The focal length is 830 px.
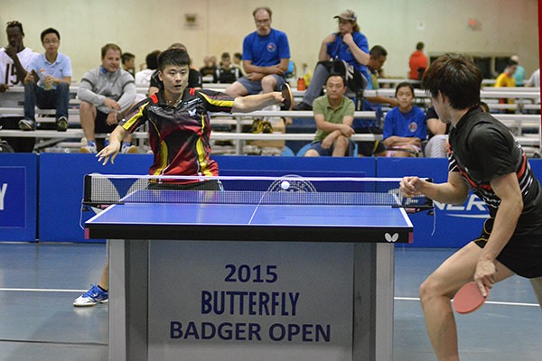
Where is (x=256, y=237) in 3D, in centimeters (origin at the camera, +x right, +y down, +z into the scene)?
(-7, 27, 382)

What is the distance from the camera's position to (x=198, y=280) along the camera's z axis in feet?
14.3

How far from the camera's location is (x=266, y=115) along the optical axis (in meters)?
9.22

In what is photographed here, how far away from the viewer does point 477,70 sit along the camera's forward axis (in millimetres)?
3473

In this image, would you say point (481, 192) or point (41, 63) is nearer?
point (481, 192)

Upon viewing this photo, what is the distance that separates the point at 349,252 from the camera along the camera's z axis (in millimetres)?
4320

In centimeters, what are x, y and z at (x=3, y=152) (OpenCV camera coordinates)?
(-274, -28, 845)

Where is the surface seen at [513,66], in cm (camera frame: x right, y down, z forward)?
(489, -230, 1664)

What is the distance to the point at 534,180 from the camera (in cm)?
359

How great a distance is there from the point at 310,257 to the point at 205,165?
1482 mm

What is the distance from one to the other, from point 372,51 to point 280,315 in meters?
6.86

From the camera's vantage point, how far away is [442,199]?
3.85 meters

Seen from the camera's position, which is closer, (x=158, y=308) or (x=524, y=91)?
(x=158, y=308)

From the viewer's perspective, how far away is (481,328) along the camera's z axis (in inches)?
218

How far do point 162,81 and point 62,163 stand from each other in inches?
130

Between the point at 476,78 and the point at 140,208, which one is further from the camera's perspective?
the point at 140,208

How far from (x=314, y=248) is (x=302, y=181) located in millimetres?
3265

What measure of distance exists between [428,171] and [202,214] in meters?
4.42

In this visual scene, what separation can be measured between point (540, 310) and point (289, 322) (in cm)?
257

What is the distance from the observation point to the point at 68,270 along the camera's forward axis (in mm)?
7227

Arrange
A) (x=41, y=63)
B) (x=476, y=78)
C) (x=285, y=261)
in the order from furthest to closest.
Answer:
(x=41, y=63)
(x=285, y=261)
(x=476, y=78)

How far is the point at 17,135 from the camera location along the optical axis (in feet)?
30.0

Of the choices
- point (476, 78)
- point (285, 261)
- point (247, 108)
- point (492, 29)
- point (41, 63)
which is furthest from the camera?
point (492, 29)
